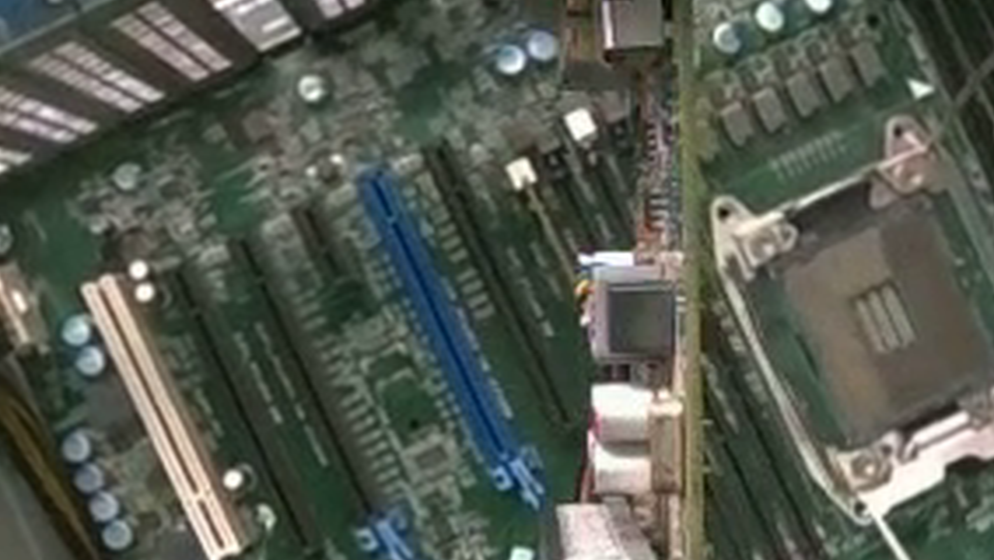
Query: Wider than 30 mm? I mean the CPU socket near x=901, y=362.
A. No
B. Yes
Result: B
